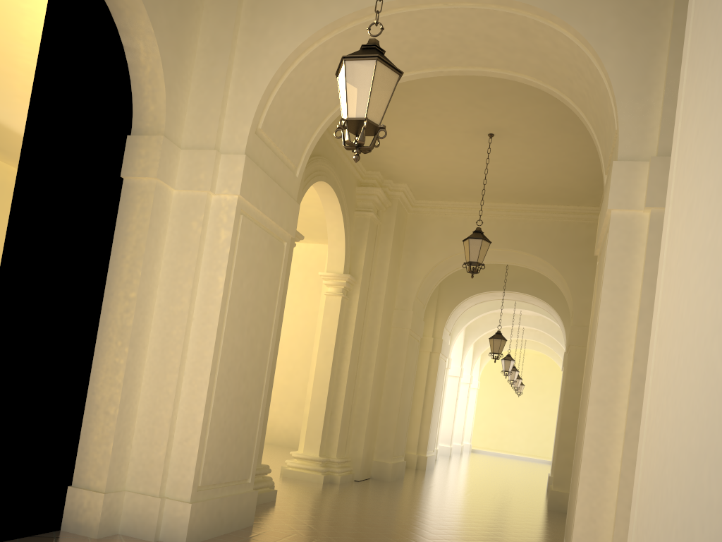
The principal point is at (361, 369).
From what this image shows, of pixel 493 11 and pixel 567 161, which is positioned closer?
pixel 493 11

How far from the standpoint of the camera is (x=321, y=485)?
11884mm

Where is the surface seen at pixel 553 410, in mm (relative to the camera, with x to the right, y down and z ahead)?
(12115, 2559, 38791)

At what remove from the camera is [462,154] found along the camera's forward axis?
38.3ft

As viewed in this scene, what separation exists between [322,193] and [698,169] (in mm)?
10605

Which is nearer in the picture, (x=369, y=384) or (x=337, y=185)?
(x=337, y=185)

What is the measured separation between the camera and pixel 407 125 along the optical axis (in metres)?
10.8

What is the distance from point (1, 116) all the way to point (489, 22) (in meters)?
11.7

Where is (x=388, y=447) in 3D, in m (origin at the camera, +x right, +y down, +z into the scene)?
(0.63, 1.81, 14.33)

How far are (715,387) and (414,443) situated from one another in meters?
17.5

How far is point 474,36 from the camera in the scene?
6.48 m

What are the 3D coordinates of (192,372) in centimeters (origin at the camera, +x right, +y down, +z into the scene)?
(-172, 3, 630)

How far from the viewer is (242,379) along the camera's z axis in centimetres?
692

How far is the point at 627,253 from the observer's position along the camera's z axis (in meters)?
5.23

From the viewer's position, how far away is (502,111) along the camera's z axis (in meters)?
9.87

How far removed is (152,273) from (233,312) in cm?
90

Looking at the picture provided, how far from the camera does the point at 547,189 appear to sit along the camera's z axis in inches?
503

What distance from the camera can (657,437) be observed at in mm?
1871

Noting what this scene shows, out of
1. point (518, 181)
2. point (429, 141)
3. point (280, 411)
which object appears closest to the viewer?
point (429, 141)

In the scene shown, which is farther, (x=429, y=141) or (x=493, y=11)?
(x=429, y=141)

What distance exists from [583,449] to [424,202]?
1036 cm

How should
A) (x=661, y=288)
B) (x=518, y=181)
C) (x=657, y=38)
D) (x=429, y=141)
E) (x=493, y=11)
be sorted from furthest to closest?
(x=518, y=181) → (x=429, y=141) → (x=493, y=11) → (x=657, y=38) → (x=661, y=288)

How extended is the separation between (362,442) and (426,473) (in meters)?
4.80
